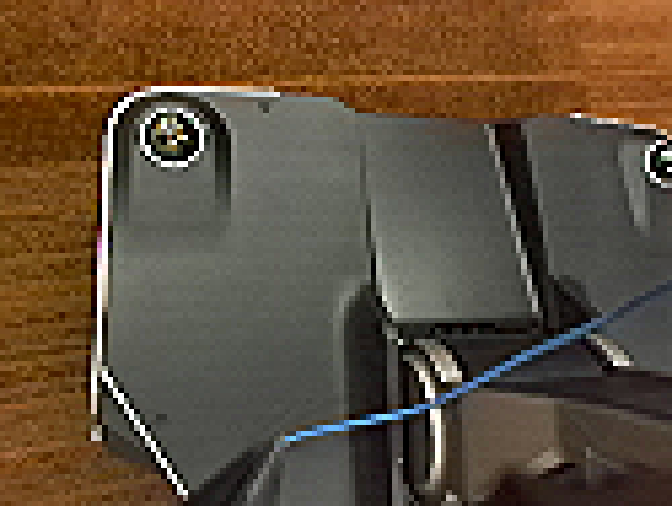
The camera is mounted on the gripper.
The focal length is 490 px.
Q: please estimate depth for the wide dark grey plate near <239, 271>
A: 416 millimeters
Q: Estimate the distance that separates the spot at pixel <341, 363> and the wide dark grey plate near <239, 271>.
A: 115 millimeters
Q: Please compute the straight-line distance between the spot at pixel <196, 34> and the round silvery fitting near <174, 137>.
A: 396 millimeters
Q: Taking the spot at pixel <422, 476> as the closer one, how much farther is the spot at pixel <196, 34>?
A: 397 millimeters
